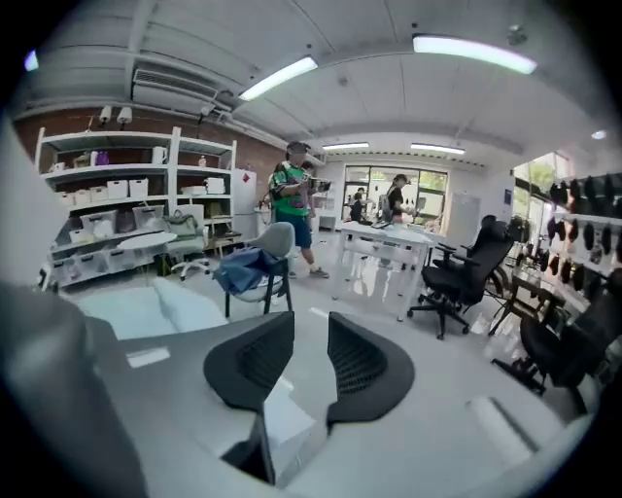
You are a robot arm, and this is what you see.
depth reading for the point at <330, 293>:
1.70 m.
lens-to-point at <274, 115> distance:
2.59 m.
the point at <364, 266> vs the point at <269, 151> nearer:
The point at <364, 266>.
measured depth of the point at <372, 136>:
3.04 m.
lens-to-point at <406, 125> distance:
2.23 m.
